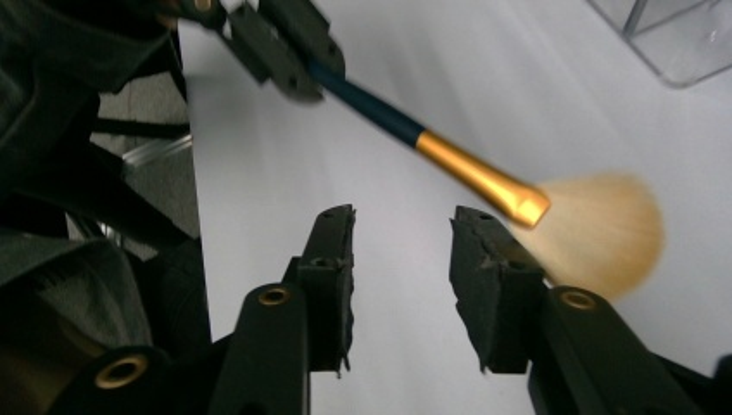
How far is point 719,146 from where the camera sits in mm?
180

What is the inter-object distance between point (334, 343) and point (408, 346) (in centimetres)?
13.1

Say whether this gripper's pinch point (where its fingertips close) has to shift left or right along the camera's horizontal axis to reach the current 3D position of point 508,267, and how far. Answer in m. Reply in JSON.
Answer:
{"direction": "right", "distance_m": 0.018}

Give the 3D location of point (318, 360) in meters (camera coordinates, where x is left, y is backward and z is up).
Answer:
(0.009, -0.076, -0.031)

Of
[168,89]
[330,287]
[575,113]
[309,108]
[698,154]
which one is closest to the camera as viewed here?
[330,287]

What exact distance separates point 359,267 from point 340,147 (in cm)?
8.3

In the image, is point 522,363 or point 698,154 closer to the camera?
point 522,363

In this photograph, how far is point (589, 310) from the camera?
6.4 cm

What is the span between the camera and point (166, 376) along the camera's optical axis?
0.055 meters

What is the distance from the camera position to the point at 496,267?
73 millimetres

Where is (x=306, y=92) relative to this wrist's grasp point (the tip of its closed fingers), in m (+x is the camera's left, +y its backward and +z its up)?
(0.029, -0.018, 0.049)

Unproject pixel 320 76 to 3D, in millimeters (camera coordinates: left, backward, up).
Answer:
(15, -125, 44)

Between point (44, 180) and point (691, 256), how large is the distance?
20.12 inches

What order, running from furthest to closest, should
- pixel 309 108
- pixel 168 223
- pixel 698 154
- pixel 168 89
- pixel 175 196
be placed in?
pixel 168 89 → pixel 175 196 → pixel 168 223 → pixel 309 108 → pixel 698 154

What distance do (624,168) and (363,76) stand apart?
17.1cm

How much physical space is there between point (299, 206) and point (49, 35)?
16.5cm

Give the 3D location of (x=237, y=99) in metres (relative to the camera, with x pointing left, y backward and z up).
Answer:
(0.102, -0.301, 0.088)

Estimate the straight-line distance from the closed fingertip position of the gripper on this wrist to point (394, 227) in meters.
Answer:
0.108

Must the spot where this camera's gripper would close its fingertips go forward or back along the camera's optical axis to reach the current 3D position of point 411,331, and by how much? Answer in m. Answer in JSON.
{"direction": "forward", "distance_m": 0.084}

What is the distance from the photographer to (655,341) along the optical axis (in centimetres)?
16.1

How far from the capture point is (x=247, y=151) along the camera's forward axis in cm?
27.8

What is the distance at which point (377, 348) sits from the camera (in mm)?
199

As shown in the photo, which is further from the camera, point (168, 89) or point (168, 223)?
point (168, 89)

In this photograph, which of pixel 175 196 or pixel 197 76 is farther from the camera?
pixel 175 196

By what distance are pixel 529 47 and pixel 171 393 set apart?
256 mm

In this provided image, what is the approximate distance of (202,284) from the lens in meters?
0.333

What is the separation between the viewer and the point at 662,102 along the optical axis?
0.195m
